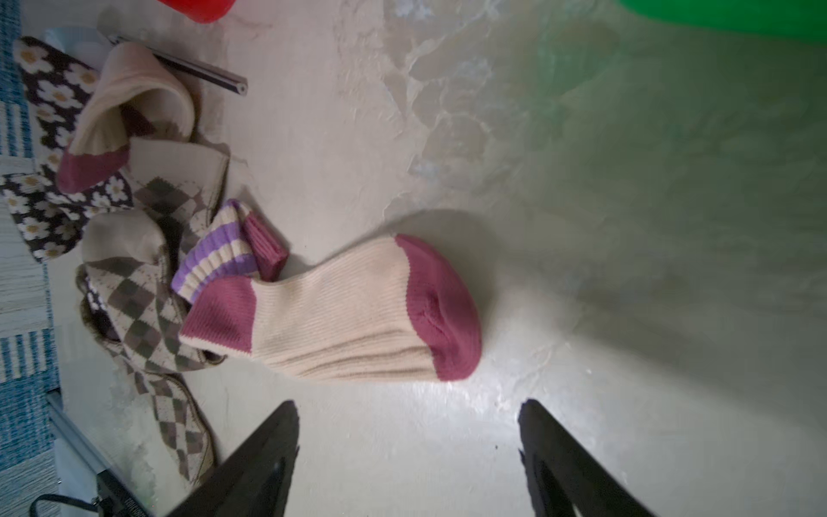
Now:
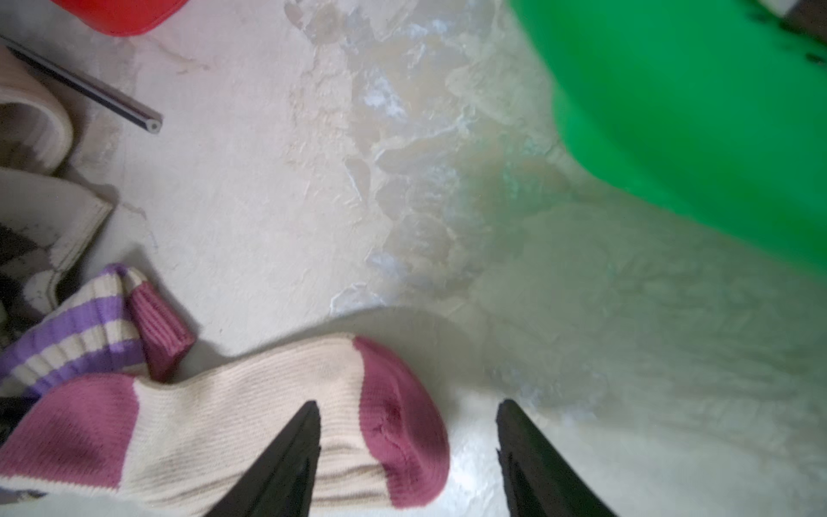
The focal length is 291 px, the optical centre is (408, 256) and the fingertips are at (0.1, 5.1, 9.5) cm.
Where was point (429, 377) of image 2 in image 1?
[469, 270]
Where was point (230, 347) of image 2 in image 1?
[312, 258]
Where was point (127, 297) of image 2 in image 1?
[241, 223]
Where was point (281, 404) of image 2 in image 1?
[347, 296]
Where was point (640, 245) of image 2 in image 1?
[713, 93]
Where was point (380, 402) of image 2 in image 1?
[423, 292]
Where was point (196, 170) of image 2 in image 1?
[274, 118]
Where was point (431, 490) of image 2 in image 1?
[469, 366]
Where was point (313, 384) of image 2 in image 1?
[370, 279]
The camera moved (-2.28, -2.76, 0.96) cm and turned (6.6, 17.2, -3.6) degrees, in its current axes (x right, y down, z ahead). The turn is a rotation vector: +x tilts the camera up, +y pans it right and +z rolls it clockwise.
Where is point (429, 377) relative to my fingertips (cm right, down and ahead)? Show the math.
In image 1: (469, 270)
Lens distortion: small, but non-square pixels can throw off triangulation
Depth ≈ 13.1 cm
Right of the camera ≈ 0.9 cm
Down from the camera ≈ 5.1 cm
Offset = (right, down, depth) − fingertips = (0.9, 5.1, 13.1) − (0.1, 5.1, 9.5) = (0.8, 0.0, 3.6) cm
If I closed now, would that point be between the fingertips? no
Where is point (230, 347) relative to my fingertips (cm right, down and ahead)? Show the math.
In image 1: (312, 258)
Lens distortion: small, but non-square pixels can throw off triangulation
Depth ≈ 14.8 cm
Right of the camera ≈ -9.1 cm
Down from the camera ≈ 4.3 cm
Offset = (right, down, depth) − fingertips = (-9.1, 4.3, 14.8) − (0.1, 5.1, 9.5) = (-9.2, -0.8, 5.3) cm
If I closed now, would that point be between the fingertips? no
